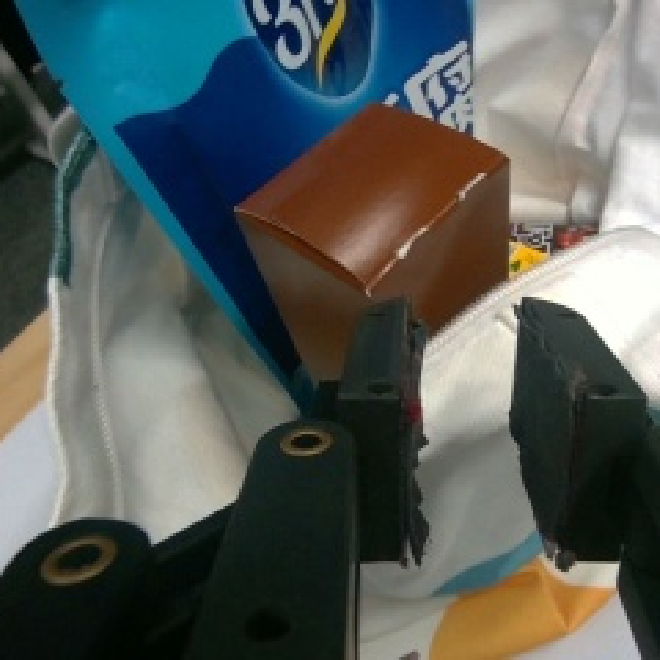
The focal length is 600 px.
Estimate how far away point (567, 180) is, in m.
0.32
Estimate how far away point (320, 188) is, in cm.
15.8
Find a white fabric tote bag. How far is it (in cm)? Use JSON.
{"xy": [633, 166], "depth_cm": 27.7}
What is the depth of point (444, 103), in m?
0.24
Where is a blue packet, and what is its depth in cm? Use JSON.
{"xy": [210, 86], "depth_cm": 16.3}
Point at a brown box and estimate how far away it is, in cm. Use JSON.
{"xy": [375, 224], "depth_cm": 14.9}
